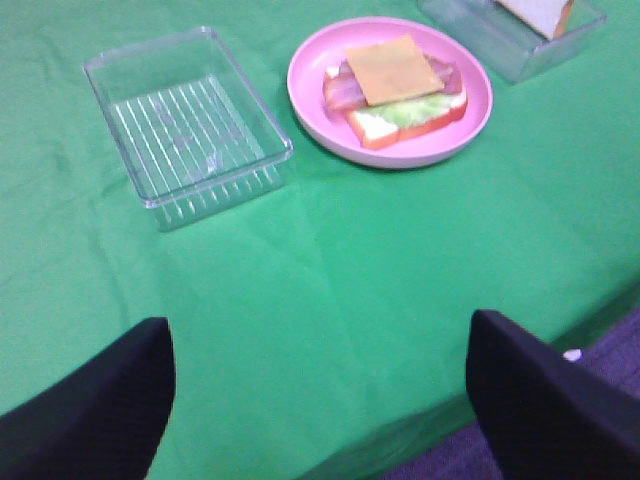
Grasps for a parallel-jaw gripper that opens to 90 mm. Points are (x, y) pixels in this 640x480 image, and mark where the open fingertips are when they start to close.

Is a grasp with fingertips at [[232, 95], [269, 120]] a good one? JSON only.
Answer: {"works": false, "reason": "finger_hits_object"}

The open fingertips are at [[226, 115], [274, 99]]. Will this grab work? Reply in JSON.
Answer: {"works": true}

